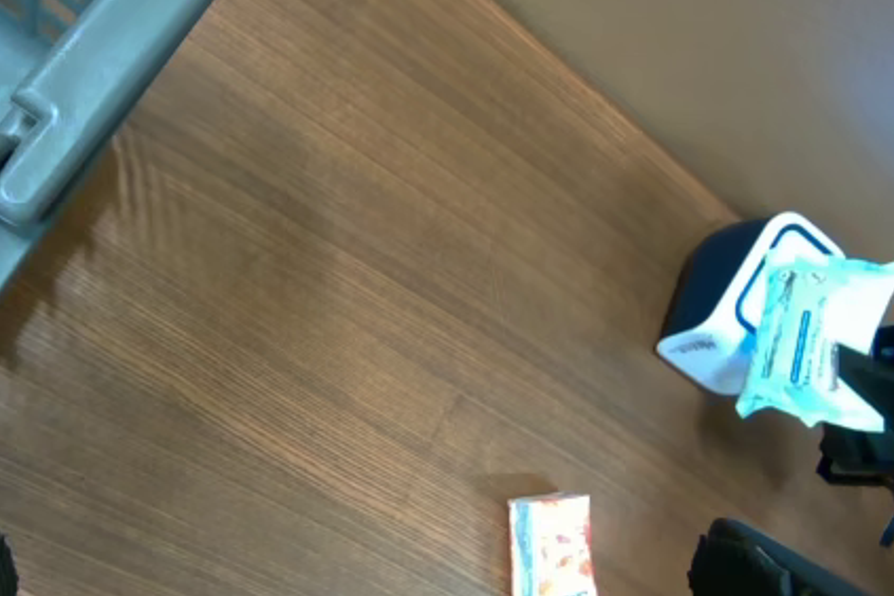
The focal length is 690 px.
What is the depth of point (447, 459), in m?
0.457
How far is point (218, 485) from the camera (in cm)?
39.8
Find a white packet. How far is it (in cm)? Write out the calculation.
Position in the image: (831, 292)
Opposite edges: (808, 425), (834, 256)
Size in pixels = √((834 − 808)² + (425 − 256)²) = 171 px
Real size ≈ 11.4 cm
Depth = focal length × real size / size in pixels = 690 × 11.4 / 171 = 46.0 cm
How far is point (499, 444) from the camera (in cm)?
47.5
